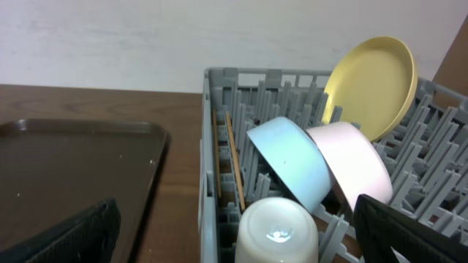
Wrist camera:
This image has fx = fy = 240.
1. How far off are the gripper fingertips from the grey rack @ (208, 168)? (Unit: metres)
0.130 m, roughly.
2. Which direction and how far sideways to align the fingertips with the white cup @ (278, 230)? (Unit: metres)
Something like 0.033 m right.
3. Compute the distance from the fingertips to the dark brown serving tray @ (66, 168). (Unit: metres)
0.348 m from the fingertips.
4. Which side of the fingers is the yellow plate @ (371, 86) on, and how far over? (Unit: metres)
For the yellow plate @ (371, 86): 0.224 m right.
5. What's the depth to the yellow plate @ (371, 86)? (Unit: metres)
It's 0.381 m away.
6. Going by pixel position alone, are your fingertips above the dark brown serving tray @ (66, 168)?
No.
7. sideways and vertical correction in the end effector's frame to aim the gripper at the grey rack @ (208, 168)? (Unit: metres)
It's 0.022 m left and 0.054 m down in the gripper's frame.
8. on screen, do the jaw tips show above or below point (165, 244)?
The jaw tips appear above point (165, 244) in the image.
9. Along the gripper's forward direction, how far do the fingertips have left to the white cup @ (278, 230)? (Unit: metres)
Around 0.052 m forward.
